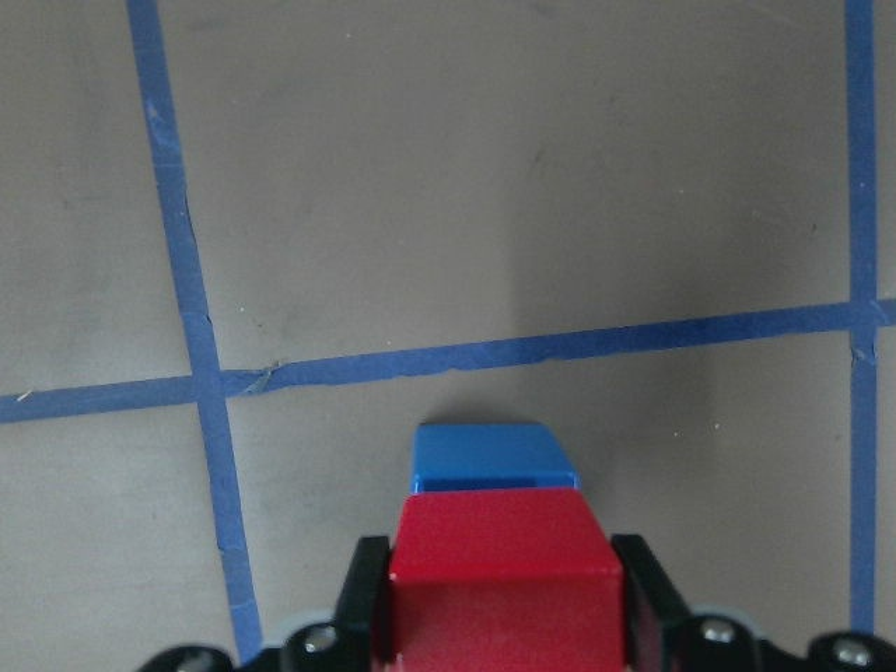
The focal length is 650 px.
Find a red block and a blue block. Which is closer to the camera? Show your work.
Red block: pixel (503, 583), depth ≈ 13.6 cm
Blue block: pixel (492, 455), depth ≈ 20.4 cm
Comparison: 13.6 < 20.4
Closer: red block
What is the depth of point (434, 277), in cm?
22.9
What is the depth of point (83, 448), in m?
0.234
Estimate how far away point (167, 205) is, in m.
0.221
